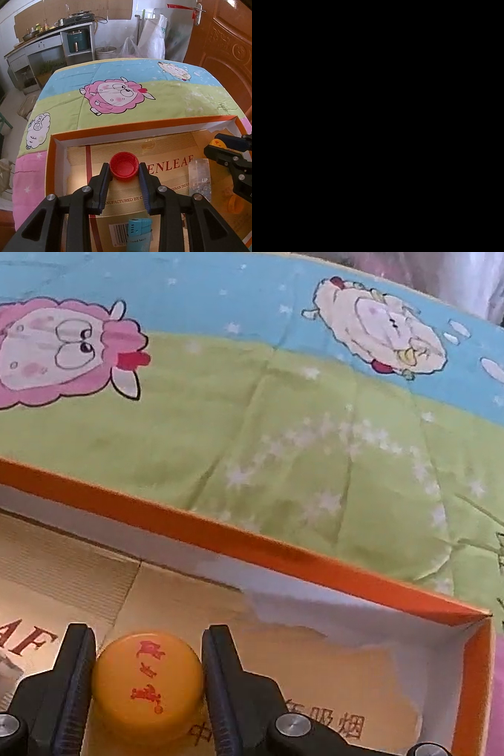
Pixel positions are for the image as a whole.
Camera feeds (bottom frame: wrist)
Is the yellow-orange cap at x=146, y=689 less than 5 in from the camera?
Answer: Yep
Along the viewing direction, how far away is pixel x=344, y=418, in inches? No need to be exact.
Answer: ~8 in
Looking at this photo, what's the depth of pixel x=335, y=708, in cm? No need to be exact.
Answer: ~13 cm
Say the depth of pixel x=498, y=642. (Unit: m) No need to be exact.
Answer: ~0.16 m
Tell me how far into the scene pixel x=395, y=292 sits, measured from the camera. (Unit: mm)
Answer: ~300 mm
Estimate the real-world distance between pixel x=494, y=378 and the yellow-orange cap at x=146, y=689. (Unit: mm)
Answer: ~272 mm
